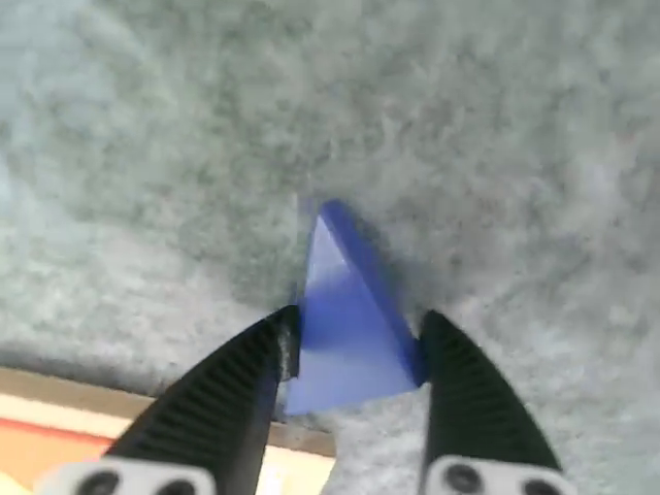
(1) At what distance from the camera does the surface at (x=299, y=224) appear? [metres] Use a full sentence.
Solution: In camera coordinates, the surface at (x=299, y=224) has a depth of 0.111m.
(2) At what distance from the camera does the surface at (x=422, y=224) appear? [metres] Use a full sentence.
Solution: In camera coordinates, the surface at (x=422, y=224) has a depth of 0.109m.
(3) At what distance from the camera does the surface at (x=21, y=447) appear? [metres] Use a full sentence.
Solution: In camera coordinates, the surface at (x=21, y=447) has a depth of 0.138m.
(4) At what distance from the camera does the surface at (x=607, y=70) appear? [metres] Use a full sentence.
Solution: In camera coordinates, the surface at (x=607, y=70) has a depth of 0.091m.
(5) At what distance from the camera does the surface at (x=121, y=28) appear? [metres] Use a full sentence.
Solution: In camera coordinates, the surface at (x=121, y=28) has a depth of 0.090m.
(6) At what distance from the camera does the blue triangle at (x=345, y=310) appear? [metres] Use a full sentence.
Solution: In camera coordinates, the blue triangle at (x=345, y=310) has a depth of 0.109m.
